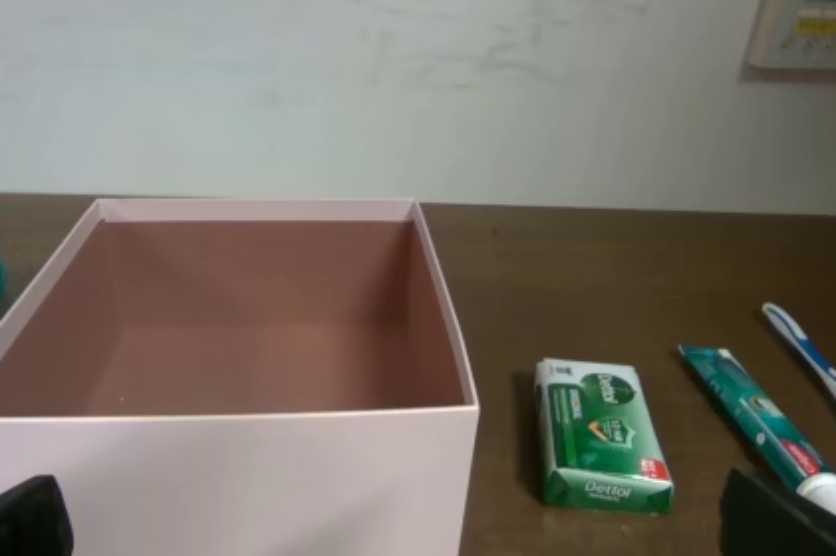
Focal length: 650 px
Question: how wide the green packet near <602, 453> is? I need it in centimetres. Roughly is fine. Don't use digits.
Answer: Five centimetres.

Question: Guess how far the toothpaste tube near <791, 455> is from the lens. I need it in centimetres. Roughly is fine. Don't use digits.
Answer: Thirty-two centimetres.

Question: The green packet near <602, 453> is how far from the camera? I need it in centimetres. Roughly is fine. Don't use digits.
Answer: Thirty centimetres.

